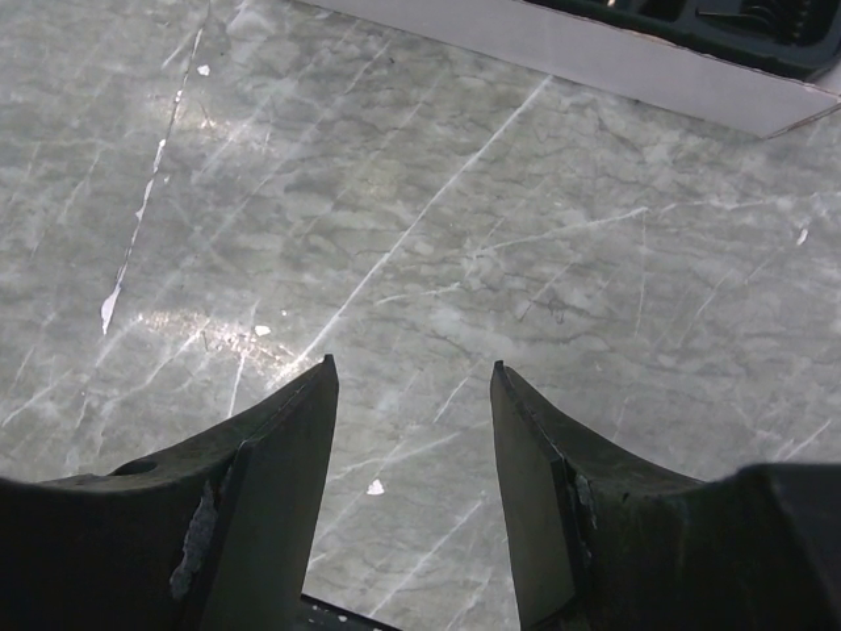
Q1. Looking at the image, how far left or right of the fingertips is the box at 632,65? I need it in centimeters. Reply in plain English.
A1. Roughly 9.6 cm to the right for the box at 632,65.

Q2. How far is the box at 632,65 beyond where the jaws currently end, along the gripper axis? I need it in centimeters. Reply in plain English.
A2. About 15.6 cm.

